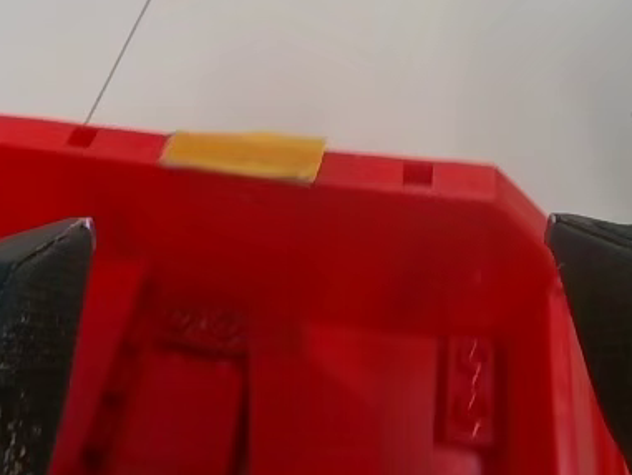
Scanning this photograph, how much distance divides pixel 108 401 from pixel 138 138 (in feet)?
0.251

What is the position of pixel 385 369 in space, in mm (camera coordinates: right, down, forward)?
(20, 39, 200)

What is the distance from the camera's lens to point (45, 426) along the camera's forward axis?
7.7 centimetres

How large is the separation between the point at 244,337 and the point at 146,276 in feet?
0.115

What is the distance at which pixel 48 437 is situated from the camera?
0.078 metres

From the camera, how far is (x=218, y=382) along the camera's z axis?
192 mm

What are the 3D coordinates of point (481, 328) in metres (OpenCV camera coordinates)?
(0.048, 0.026, 0.198)

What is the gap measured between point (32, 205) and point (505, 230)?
0.124 metres

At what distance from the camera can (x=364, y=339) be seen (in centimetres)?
20.4

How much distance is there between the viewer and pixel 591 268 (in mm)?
93

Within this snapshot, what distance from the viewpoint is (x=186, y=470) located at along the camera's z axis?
18.0 cm

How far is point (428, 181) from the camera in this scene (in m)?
0.157

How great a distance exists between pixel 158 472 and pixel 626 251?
5.51 inches

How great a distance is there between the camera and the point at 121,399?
19.0 centimetres

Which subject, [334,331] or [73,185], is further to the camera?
[334,331]

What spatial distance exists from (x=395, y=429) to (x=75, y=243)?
12.7cm

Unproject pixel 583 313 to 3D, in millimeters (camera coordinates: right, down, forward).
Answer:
(37, 10, 96)

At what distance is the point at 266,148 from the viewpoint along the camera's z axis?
15.8 cm

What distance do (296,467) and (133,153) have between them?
0.091 meters
